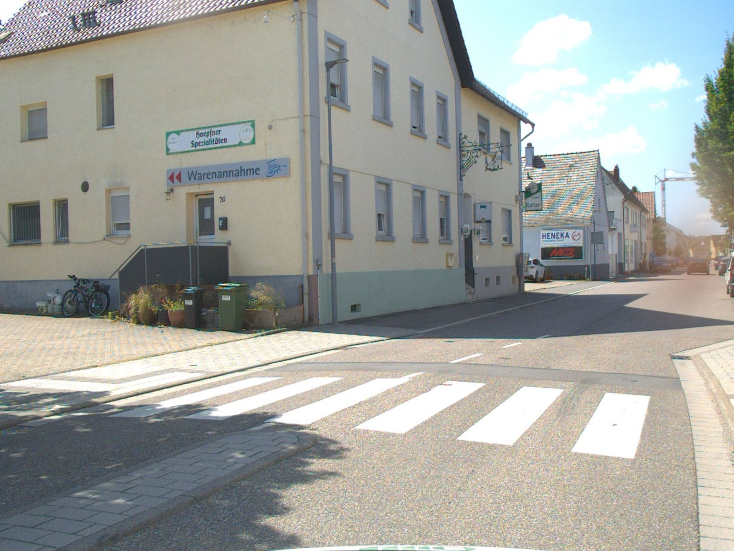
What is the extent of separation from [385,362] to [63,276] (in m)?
14.5

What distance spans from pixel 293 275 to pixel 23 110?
11.2 metres

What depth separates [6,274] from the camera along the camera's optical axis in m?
23.6

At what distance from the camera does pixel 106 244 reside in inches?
855

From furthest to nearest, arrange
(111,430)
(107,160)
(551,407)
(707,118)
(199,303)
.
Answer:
(707,118) → (107,160) → (199,303) → (551,407) → (111,430)

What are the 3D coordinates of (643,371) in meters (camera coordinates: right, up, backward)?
(3.89, -1.28, -10.37)

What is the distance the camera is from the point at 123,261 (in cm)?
2146

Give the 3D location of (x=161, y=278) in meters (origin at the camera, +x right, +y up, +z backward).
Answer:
(-5.21, -0.06, -18.90)

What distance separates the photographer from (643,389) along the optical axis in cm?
891

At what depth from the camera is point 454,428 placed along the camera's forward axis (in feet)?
22.5

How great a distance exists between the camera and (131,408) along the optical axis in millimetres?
8616

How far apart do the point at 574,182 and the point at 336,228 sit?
1559 inches

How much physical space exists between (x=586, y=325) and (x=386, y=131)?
8.64m

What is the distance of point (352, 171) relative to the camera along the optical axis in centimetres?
2052

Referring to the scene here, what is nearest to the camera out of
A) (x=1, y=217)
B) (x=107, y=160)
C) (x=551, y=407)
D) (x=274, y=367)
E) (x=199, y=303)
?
(x=551, y=407)

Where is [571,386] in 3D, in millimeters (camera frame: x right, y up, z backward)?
(2536, -1310, -9131)

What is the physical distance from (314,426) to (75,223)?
690 inches

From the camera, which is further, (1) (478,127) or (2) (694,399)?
(1) (478,127)

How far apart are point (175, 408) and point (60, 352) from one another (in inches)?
266

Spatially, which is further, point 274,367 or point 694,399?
point 274,367

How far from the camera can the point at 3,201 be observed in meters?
23.7

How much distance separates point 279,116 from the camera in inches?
744

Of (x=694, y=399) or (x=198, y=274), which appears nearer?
(x=694, y=399)
